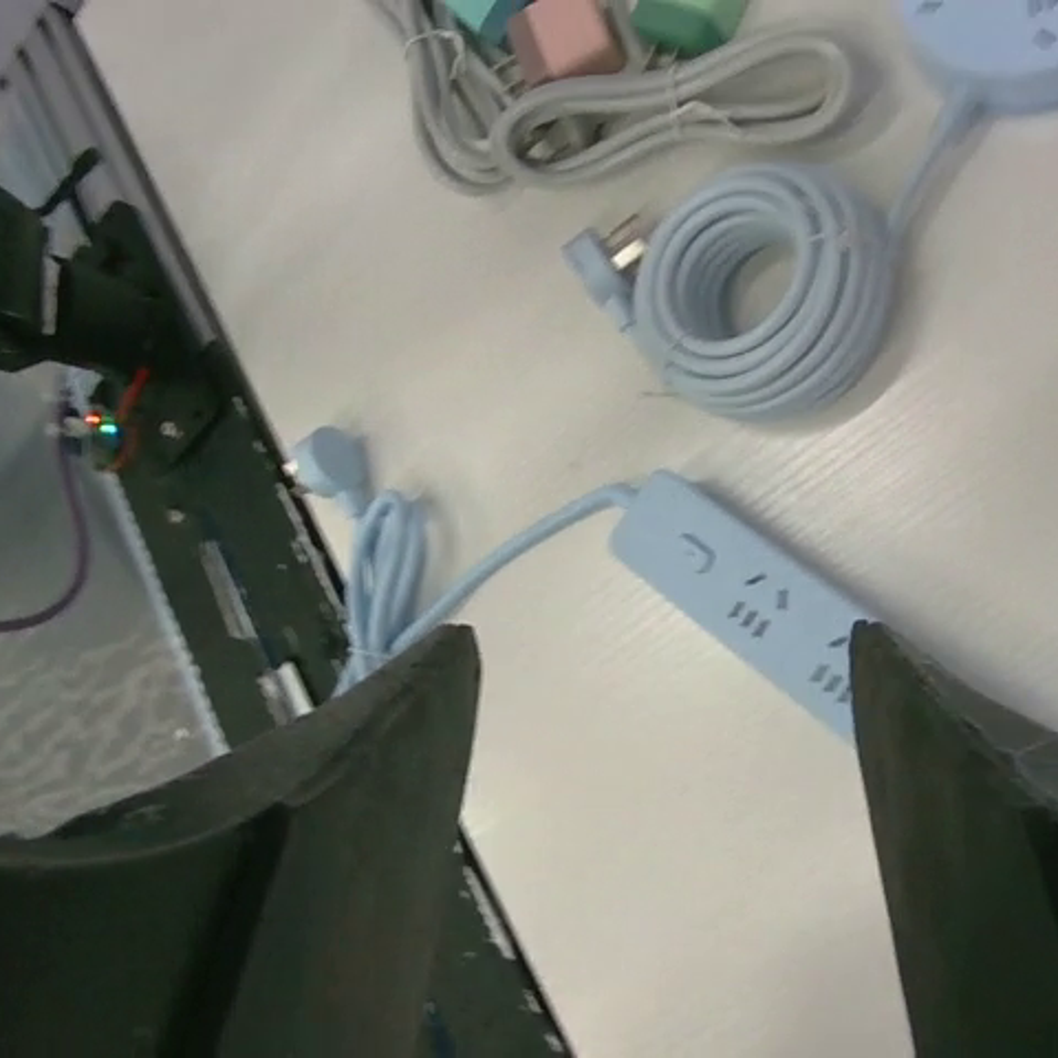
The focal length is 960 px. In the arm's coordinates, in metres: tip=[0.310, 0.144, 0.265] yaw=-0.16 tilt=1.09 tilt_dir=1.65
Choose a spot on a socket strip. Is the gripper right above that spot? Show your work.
Socket strip: at (761, 605)
Spot straight below the gripper: (927, 659)
Offset right in the image: about -0.059 m
Offset up in the image: about 0.022 m
Image right, in the arm's axes = (cos(yaw), sin(yaw)) = (cos(-0.16), sin(-0.16)) = (0.987, -0.159)
Image up, in the arm's axes = (-sin(yaw), cos(yaw)) = (0.159, 0.987)
Move = offset right * image right + offset up * image up = -0.059 * (0.987, -0.159) + 0.022 * (0.159, 0.987) = (-0.055, 0.031) m
New position = tip + move = (0.310, 0.144) + (-0.055, 0.031) = (0.255, 0.175) m
Distance to move = sqrt((-0.055)^2 + 0.031^2) = 0.063 m
Lined up (within 0.02 m)? 0.063 >= 0.02, so no
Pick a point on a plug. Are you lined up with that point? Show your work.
Plug: at (600, 254)
Spot straight below the gripper: (927, 659)
Offset right in the image: about -0.131 m
Offset up in the image: about 0.179 m
Image right, in the arm's axes = (cos(yaw), sin(yaw)) = (cos(-0.16), sin(-0.16)) = (0.987, -0.159)
Image up, in the arm's axes = (-sin(yaw), cos(yaw)) = (0.159, 0.987)
Move = offset right * image right + offset up * image up = -0.131 * (0.987, -0.159) + 0.179 * (0.159, 0.987) = (-0.101, 0.198) m
New position = tip + move = (0.310, 0.144) + (-0.101, 0.198) = (0.209, 0.342) m
Distance to move = sqrt((-0.101)^2 + 0.198^2) = 0.222 m
Lined up (within 0.02 m)? 0.222 >= 0.02, so no
